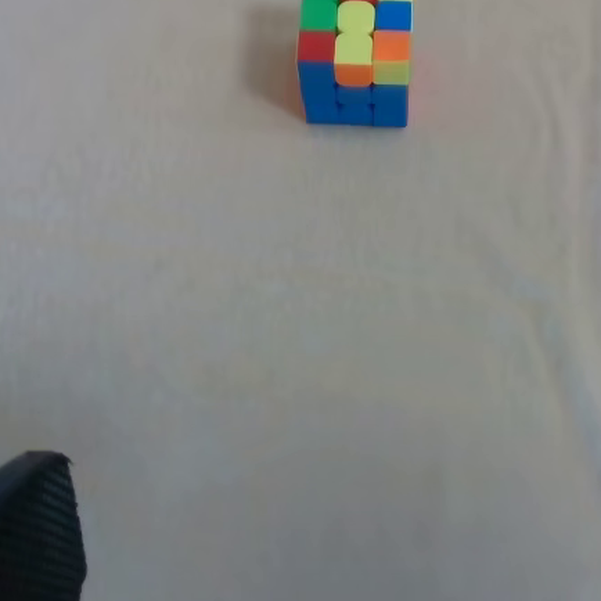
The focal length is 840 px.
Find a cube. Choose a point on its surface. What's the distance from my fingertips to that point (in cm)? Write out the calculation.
Where the fingertips would meet: at (424, 501), depth ≈ 12.0 cm
Cube: at (356, 18), depth ≈ 42.4 cm
Forward = object depth - fingertip depth = 42.4 - 12.0 = 30.4 cm
Right of the fingertips ≈ -2.5 cm
Down from the fingertips ≈ -17.1 cm
Total distance = √(forward² + right² + down²) = √(30.4² + (-2.5)² + (-17.1)²) = 35.0 cm
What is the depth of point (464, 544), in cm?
38.7
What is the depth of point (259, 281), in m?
0.433
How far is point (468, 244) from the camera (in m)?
0.443
